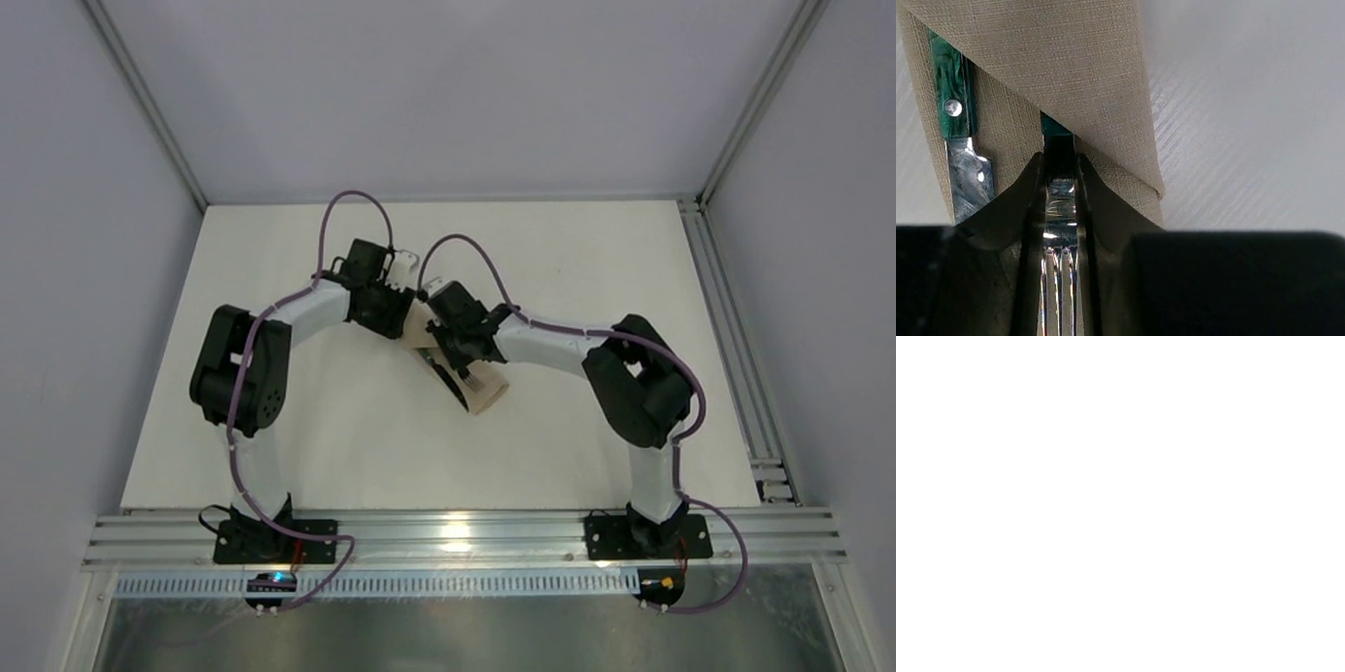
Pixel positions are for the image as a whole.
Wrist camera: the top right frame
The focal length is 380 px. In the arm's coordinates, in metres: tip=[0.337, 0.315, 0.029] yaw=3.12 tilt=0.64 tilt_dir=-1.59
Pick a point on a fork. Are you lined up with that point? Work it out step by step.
Fork: at (1061, 235)
Spot straight below the gripper: (1058, 162)
Error right in the image ≈ 0.002 m
Error up in the image ≈ -0.026 m
Image right, in the arm's axes = (cos(yaw), sin(yaw)) = (cos(3.12), sin(3.12)) = (-1.000, 0.022)
Image up, in the arm's axes = (-sin(yaw), cos(yaw)) = (-0.022, -1.000)
Move = error right × image right + error up × image up = 0.002 × (-1.000, 0.022) + (-0.026) × (-0.022, -1.000) = (-0.001, 0.026) m
Target = tip + move = (0.337, 0.315) + (-0.001, 0.026) = (0.336, 0.341) m
Length of the move = √((-0.001)² + 0.026²) = 0.026 m
Lined up (within 0.02 m)? 0.026 ≥ 0.02, so no
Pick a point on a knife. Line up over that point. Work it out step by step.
Knife: at (960, 128)
Spot straight below the gripper: (1058, 162)
Error right in the image ≈ -0.035 m
Error up in the image ≈ 0.016 m
Image right, in the arm's axes = (cos(yaw), sin(yaw)) = (cos(3.12), sin(3.12)) = (-1.000, 0.022)
Image up, in the arm's axes = (-sin(yaw), cos(yaw)) = (-0.022, -1.000)
Move = error right × image right + error up × image up = -0.035 × (-1.000, 0.022) + 0.016 × (-0.022, -1.000) = (0.035, -0.017) m
Target = tip + move = (0.337, 0.315) + (0.035, -0.017) = (0.372, 0.298) m
Length of the move = √(0.035² + (-0.017)²) = 0.039 m
Lined up before moving (within 0.02 m)? 0.039 ≥ 0.02, so no
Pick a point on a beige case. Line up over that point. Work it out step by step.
Beige case: at (1036, 12)
Spot straight below the gripper: (1058, 162)
Error right in the image ≈ -0.006 m
Error up in the image ≈ 0.056 m
Image right, in the arm's axes = (cos(yaw), sin(yaw)) = (cos(3.12), sin(3.12)) = (-1.000, 0.022)
Image up, in the arm's axes = (-sin(yaw), cos(yaw)) = (-0.022, -1.000)
Move = error right × image right + error up × image up = -0.006 × (-1.000, 0.022) + 0.056 × (-0.022, -1.000) = (0.005, -0.056) m
Target = tip + move = (0.337, 0.315) + (0.005, -0.056) = (0.342, 0.259) m
Length of the move = √(0.005² + (-0.056)²) = 0.056 m
Lined up before moving (within 0.02 m)? 0.056 ≥ 0.02, so no
